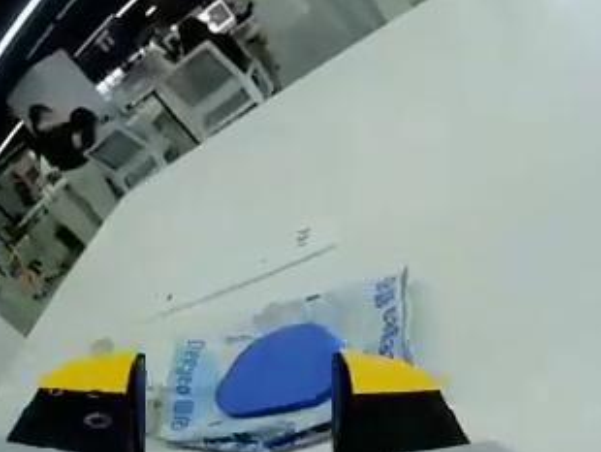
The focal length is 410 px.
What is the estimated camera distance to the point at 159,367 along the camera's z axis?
40.0cm

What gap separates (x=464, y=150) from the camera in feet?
1.194

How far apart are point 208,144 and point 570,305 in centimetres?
89.7

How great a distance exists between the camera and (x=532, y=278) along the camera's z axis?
0.757 feet

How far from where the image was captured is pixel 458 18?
1.925ft

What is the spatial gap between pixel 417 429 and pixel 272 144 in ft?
2.112

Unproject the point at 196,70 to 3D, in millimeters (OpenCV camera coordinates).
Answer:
(-637, -973, 2391)

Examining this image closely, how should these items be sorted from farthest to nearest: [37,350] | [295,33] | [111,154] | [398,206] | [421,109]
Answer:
[111,154]
[295,33]
[37,350]
[421,109]
[398,206]

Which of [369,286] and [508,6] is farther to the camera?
[508,6]

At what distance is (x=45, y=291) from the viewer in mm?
3960

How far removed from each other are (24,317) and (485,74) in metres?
4.718

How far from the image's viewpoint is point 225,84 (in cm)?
246.0

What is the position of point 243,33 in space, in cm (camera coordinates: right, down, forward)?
(-40.8, -146.7, 288.5)

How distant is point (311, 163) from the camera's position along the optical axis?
0.544m

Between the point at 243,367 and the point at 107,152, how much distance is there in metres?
2.923

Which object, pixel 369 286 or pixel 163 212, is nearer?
pixel 369 286

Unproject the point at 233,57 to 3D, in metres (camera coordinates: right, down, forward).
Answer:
(-0.406, -1.069, 2.429)

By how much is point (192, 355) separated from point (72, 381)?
277 millimetres

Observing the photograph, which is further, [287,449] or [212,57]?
[212,57]

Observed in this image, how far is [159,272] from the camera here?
1.902 feet

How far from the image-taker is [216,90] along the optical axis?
8.151 feet

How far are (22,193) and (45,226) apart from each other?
0.599 meters

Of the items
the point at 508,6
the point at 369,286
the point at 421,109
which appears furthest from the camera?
the point at 508,6
